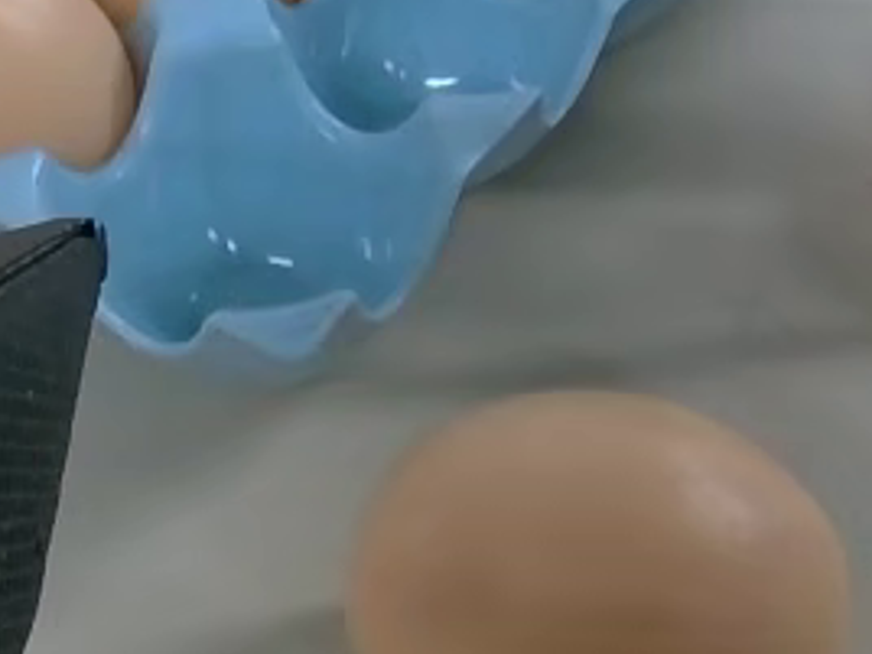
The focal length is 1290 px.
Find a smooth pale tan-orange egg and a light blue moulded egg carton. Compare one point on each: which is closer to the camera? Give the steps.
Smooth pale tan-orange egg: pixel (597, 593), depth ≈ 11.4 cm
Light blue moulded egg carton: pixel (307, 144), depth ≈ 18.1 cm
Compare the depths: 11.4 < 18.1
Closer to the camera: smooth pale tan-orange egg
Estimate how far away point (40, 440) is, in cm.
8.7
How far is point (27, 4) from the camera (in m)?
0.168
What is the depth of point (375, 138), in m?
0.179
